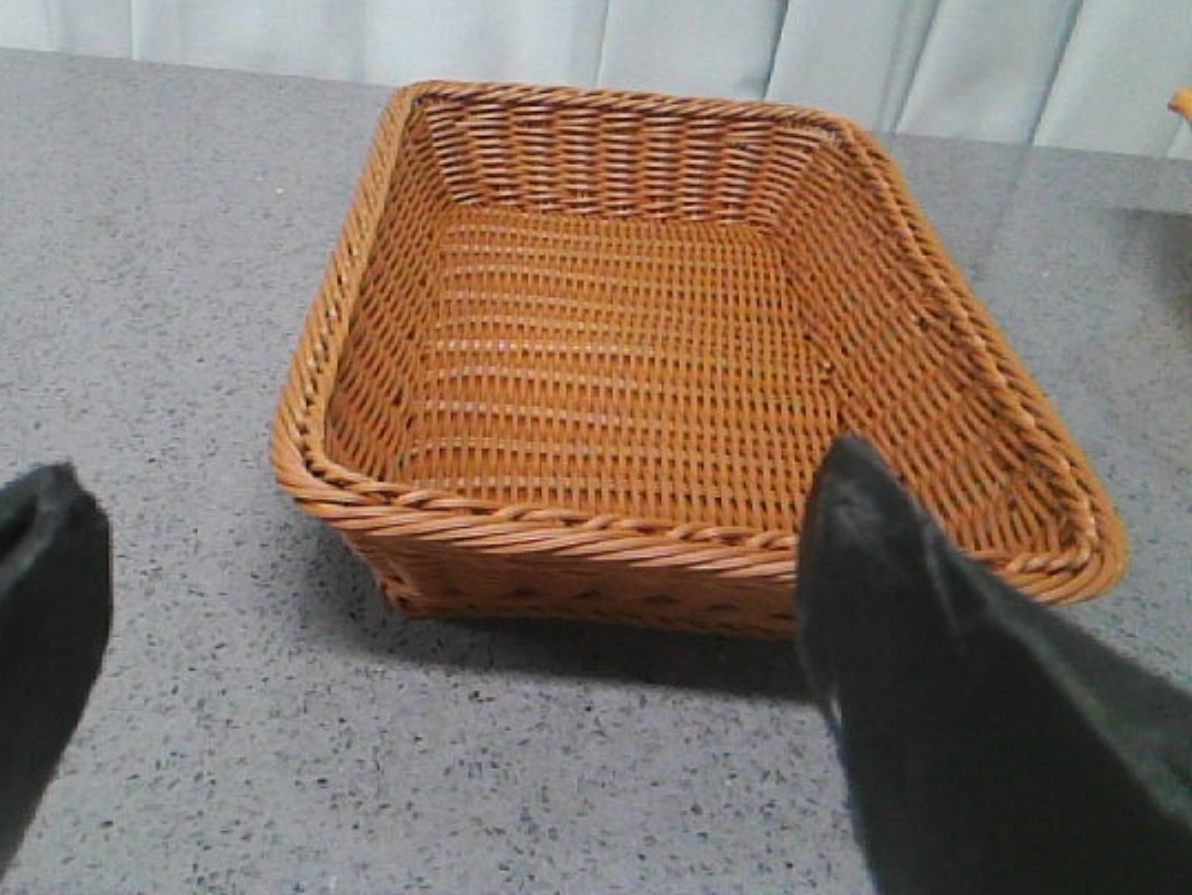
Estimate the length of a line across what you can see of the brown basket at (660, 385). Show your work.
Real size ≈ 24.3 cm
Opposite edges: (300, 338), (1036, 384)
Apparent size = √((1036 − 300)² + (384 − 338)²) = 737 px
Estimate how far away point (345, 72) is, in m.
0.750
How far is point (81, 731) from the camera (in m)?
0.297
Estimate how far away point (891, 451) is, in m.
0.396
